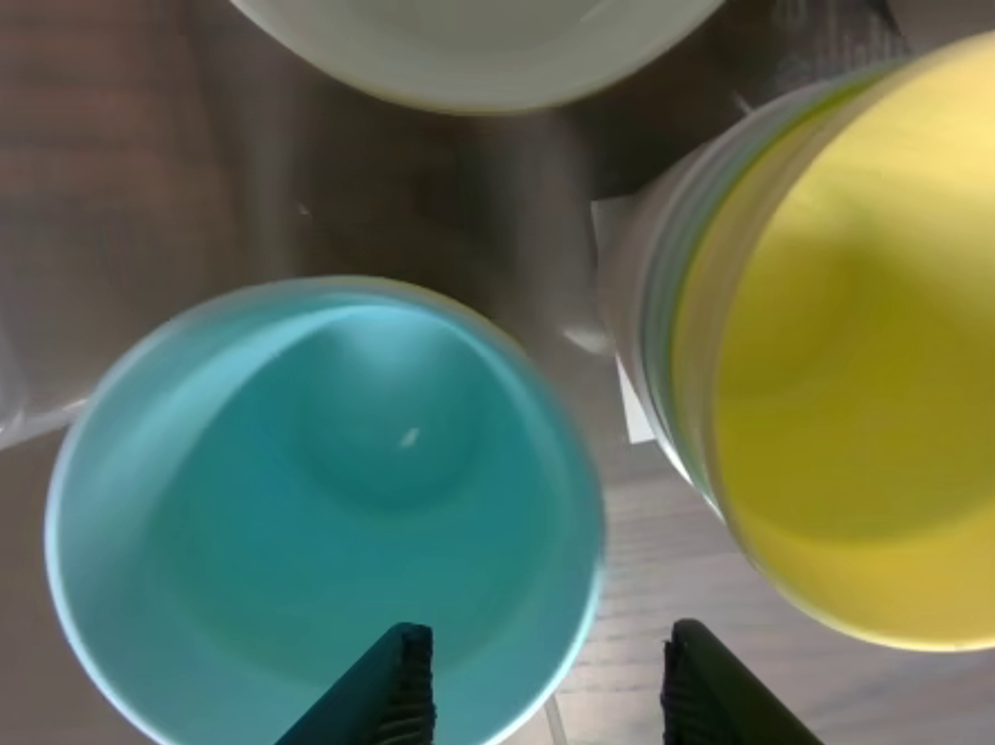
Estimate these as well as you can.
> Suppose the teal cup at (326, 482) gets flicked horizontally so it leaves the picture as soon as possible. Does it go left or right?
left
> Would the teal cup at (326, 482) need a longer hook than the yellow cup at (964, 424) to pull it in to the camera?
yes
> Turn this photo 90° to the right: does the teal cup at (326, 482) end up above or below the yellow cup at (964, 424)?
above
